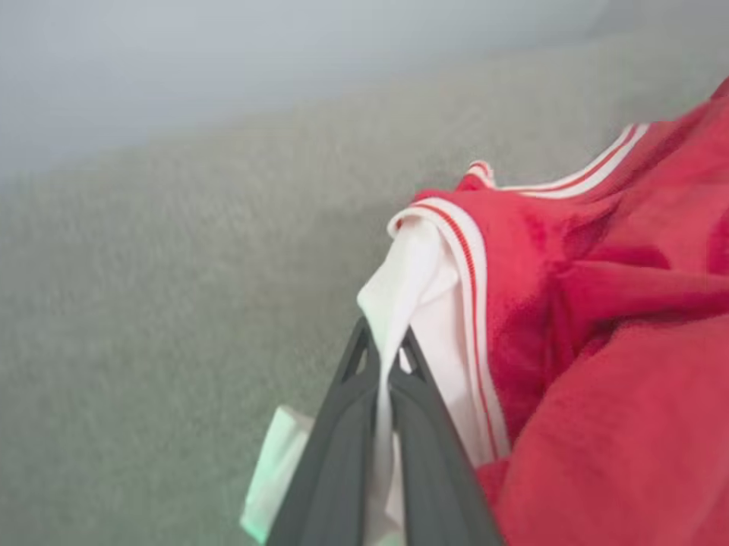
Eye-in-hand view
(1) What's the z-distance of the point at x=165, y=325 from the camera, in metres? No need to be exact.
Solution: 0.18 m
(2) What distance separates the point at x=124, y=487 from the camera, in metres? No need to be exact.
Solution: 0.16 m
(3) How far away from the viewer does the point at x=190, y=526 sit, in metres? No need to be exact.
Solution: 0.15 m
(4) What's the z-distance of the point at x=235, y=328 from the camera, in metres? No need to be exact.
Solution: 0.19 m
(5) From where this photo was taken, how far away is the point at x=128, y=458, in metres? No need to be exact.
Solution: 0.16 m
